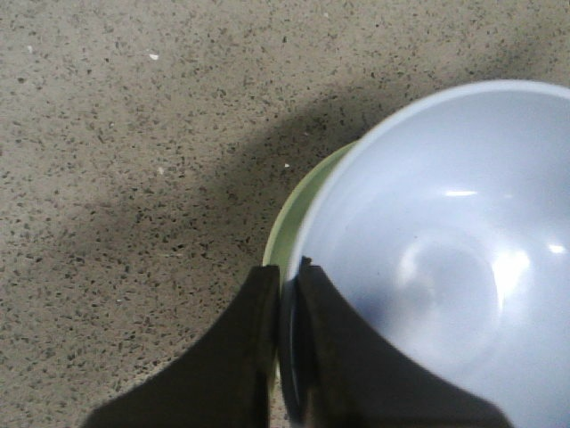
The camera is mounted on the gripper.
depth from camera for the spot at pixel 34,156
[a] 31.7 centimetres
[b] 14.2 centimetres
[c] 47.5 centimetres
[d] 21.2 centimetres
d
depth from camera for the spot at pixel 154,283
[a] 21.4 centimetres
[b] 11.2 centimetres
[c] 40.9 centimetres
a
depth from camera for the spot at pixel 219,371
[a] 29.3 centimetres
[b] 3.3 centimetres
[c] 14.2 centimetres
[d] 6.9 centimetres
d
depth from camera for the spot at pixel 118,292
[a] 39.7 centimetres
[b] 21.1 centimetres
b
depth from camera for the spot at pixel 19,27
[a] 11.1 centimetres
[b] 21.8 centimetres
b
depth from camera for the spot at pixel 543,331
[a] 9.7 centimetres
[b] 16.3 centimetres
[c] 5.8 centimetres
b
